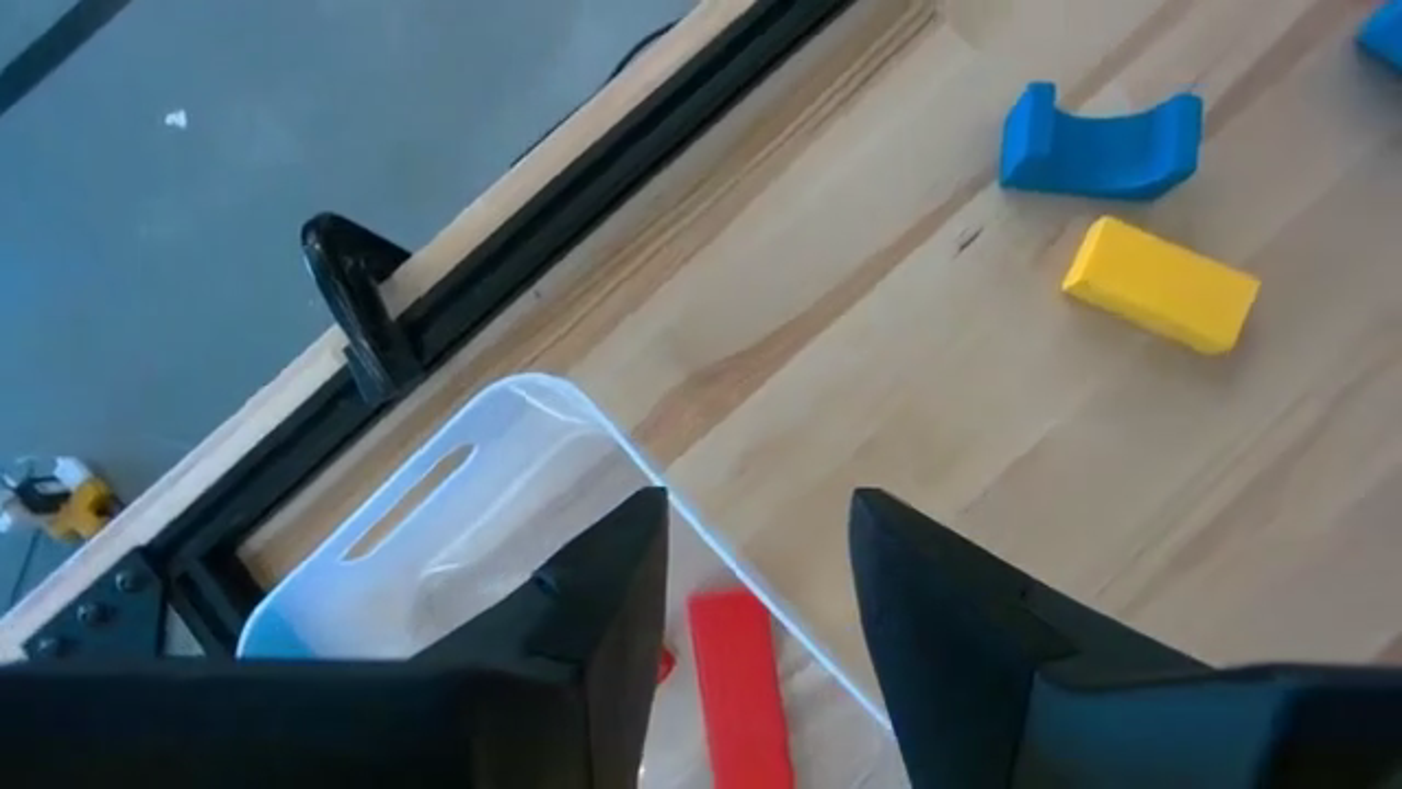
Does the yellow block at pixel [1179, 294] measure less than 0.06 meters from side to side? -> Yes.
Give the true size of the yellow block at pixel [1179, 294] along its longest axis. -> 0.064 meters.
